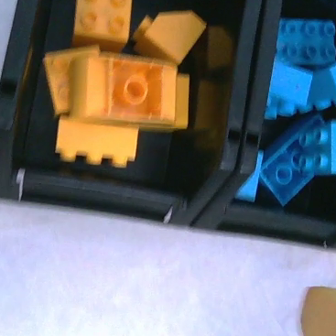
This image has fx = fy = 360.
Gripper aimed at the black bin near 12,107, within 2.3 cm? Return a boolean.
false
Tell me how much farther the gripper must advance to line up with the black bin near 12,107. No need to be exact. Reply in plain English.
About 9 cm.
